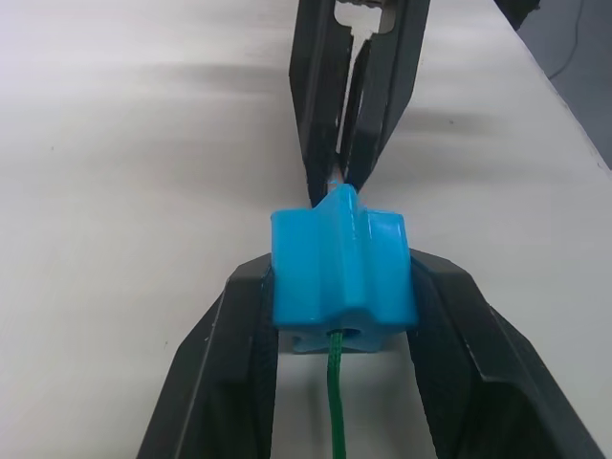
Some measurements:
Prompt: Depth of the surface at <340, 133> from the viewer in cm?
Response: 11.2

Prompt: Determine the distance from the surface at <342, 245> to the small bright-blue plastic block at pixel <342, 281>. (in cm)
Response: 0.9

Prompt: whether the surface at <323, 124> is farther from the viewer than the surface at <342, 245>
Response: Yes

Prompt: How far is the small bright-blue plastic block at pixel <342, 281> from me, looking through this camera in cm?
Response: 7.4

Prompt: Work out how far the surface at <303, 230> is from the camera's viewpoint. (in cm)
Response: 8.8

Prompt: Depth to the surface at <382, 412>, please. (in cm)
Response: 8.6

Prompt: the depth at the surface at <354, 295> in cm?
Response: 7.2

